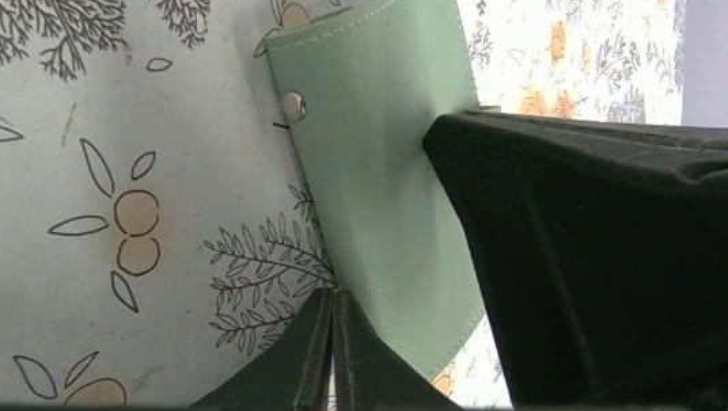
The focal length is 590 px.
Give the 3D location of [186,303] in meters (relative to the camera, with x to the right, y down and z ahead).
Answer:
(-0.036, 0.020, 0.117)

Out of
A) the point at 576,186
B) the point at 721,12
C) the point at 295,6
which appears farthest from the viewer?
the point at 721,12

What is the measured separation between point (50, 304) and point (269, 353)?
3.8 cm

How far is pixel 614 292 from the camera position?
0.377 feet

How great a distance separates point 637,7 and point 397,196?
0.331 m

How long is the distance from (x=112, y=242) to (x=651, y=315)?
0.327 feet

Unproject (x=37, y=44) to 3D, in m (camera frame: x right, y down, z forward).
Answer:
(-0.053, -0.026, 0.092)

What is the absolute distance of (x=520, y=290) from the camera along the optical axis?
138 mm

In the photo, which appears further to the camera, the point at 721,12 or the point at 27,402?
the point at 721,12

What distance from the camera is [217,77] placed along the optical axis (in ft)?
0.399

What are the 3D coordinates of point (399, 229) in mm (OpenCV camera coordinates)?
(9, 7, 157)

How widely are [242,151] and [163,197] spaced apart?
0.022m

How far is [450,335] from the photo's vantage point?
180 millimetres

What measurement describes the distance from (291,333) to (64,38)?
6.5cm

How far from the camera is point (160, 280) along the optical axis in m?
0.113

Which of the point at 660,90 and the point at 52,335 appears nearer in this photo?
the point at 52,335

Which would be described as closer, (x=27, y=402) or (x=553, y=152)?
(x=27, y=402)

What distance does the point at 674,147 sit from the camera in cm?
11.0

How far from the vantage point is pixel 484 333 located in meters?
0.234

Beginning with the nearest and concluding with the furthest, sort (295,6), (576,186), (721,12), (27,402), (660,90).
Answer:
(27,402)
(576,186)
(295,6)
(660,90)
(721,12)

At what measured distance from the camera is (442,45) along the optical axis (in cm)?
16.4

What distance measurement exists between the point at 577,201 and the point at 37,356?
0.104 metres

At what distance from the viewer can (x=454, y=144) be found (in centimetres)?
14.8
